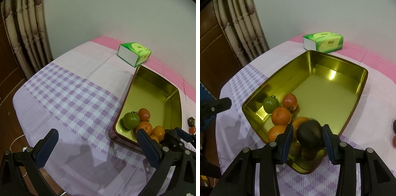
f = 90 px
From where the picture was taken, the green tissue box at pixel (323, 42) is about 268 millimetres away.
The z-distance from the camera to the dark avocado at pixel (310, 135) is 97 millimetres.
The direct distance between the gold metal tray at pixel (337, 63) and the green tissue box at pixel (323, 42) works out to 115 millimetres.
